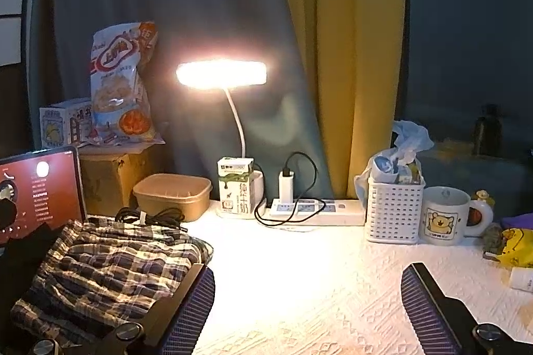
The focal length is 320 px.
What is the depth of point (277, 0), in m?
0.449
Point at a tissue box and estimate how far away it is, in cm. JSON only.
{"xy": [65, 122], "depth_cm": 54.7}
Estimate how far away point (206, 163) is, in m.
0.677
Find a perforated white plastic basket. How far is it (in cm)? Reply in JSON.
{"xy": [394, 206], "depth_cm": 51.8}
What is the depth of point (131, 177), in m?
0.604
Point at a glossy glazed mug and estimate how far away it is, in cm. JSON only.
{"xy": [451, 218], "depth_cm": 50.3}
